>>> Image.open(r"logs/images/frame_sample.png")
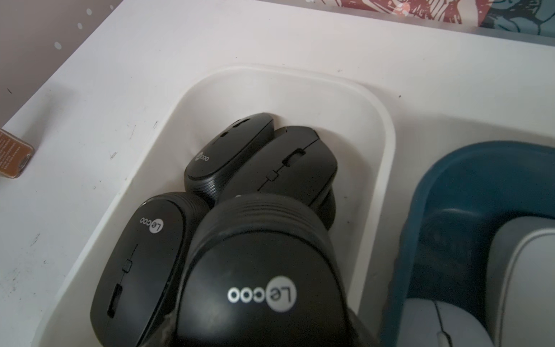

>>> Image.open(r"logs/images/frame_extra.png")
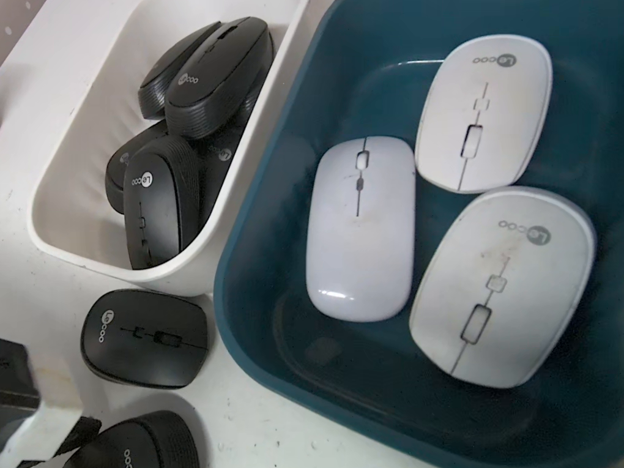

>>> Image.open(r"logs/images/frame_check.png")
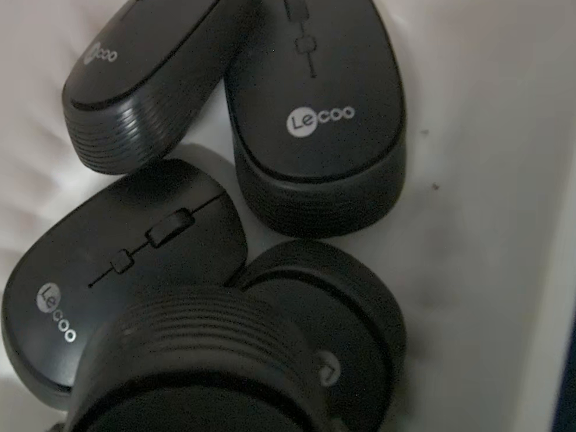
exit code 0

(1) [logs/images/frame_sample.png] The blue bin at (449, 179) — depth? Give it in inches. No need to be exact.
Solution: 6 inches
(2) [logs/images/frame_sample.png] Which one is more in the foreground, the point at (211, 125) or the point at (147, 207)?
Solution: the point at (147, 207)
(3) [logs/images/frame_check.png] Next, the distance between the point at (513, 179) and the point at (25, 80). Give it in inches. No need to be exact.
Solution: 6 inches
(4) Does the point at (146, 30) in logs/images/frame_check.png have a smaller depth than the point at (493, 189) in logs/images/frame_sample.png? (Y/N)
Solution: Y
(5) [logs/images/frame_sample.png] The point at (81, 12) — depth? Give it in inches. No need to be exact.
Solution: 16 inches
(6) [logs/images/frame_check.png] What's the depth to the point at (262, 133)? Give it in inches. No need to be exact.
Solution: 5 inches
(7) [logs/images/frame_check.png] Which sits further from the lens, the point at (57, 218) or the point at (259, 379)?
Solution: the point at (57, 218)
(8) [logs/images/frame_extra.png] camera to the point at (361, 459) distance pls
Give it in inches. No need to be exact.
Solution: 9 inches
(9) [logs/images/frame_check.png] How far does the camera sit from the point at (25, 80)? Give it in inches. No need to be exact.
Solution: 5 inches
